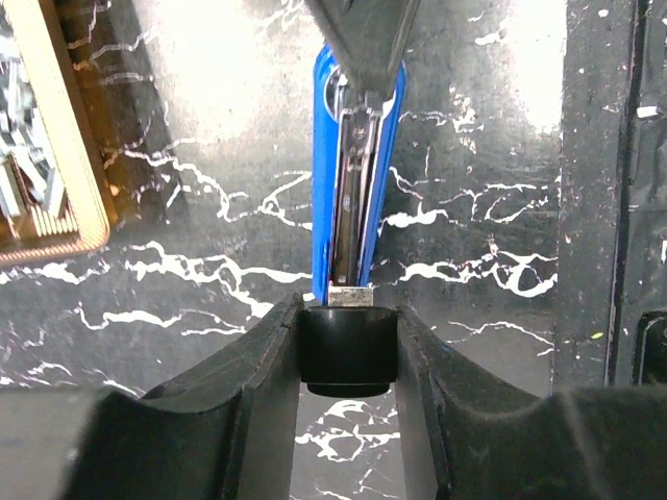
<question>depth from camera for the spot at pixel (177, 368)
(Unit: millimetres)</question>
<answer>340 mm</answer>
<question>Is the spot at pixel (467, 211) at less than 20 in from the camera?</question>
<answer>yes</answer>
